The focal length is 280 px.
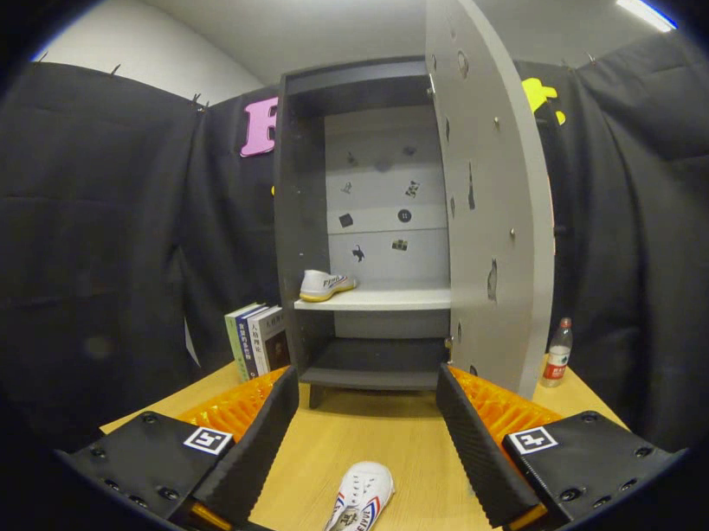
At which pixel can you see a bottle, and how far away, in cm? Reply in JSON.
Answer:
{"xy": [557, 354], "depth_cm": 27.5}

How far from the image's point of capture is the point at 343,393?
1.256 feet

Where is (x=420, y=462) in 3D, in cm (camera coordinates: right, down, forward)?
(6.5, 24.5, 22.8)

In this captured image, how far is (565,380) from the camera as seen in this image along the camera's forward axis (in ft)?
0.950

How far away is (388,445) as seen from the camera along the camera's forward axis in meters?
0.263

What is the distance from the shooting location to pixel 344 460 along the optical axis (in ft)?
0.793

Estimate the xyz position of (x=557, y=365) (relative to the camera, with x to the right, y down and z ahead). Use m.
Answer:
(0.257, 0.151, 0.275)

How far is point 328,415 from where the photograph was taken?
33.0 cm

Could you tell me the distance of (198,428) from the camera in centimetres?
6.7

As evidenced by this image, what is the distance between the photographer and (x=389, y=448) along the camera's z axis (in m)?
0.258

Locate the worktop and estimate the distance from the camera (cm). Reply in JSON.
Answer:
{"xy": [376, 430], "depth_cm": 29.4}

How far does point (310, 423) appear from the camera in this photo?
31.4 cm

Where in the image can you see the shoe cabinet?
(367, 231)
